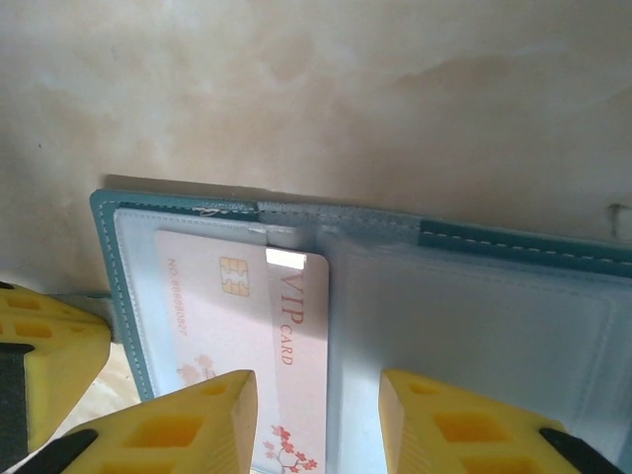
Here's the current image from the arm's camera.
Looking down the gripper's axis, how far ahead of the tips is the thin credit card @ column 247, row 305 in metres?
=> 0.025 m from the fingertips.
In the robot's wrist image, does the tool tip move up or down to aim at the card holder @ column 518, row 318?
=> Move up in the image.
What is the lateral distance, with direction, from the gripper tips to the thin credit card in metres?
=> It comes to 0.021 m to the left.
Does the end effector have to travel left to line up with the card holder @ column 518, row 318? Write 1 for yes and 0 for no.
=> 0
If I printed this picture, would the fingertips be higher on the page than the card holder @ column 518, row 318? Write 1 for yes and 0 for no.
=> 0.
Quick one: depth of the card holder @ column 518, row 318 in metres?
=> 0.087 m.
